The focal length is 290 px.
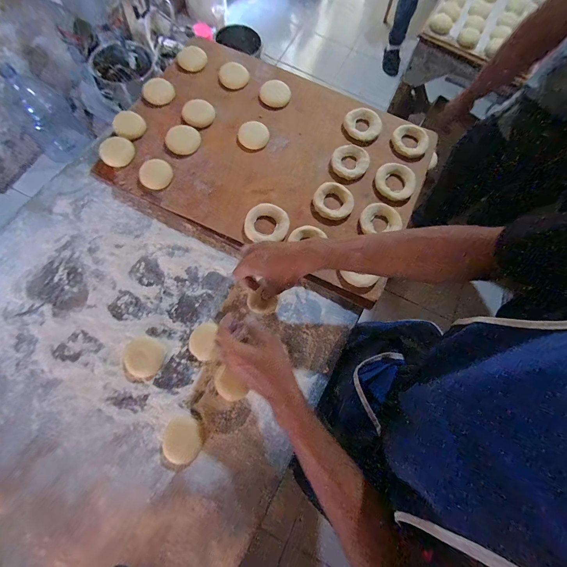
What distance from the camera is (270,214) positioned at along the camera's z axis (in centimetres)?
53.0

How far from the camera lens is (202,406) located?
0.455 metres

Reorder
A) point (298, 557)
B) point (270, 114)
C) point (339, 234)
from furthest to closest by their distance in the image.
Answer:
point (270, 114), point (339, 234), point (298, 557)

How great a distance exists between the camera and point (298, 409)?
0.357 m

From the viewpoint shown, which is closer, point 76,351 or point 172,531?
point 172,531

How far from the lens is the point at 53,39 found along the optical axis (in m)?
1.382

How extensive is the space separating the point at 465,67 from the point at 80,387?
1.524 metres

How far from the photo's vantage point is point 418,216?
0.598 meters

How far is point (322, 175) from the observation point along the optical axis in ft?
1.909

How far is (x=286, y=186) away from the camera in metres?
0.569

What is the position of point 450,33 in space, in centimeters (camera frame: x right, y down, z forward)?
(57.9, -86.9, 100.3)

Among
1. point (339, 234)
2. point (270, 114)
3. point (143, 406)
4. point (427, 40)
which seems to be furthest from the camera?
point (427, 40)

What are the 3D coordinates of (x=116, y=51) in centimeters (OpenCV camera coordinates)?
(-84.1, -116.7, 145.0)

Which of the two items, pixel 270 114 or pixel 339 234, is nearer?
pixel 339 234

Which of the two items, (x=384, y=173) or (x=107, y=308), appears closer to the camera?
(x=107, y=308)

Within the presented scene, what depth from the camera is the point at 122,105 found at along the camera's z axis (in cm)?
145.6

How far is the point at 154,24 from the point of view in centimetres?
168.4

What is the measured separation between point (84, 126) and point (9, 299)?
5.162ft

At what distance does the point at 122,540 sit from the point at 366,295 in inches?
19.97

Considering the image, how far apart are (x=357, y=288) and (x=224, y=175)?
1.110 ft

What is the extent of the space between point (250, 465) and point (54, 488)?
27.6 centimetres

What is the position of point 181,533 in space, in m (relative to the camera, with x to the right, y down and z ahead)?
(-0.143, 0.350, 0.404)

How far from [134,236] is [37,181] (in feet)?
5.119
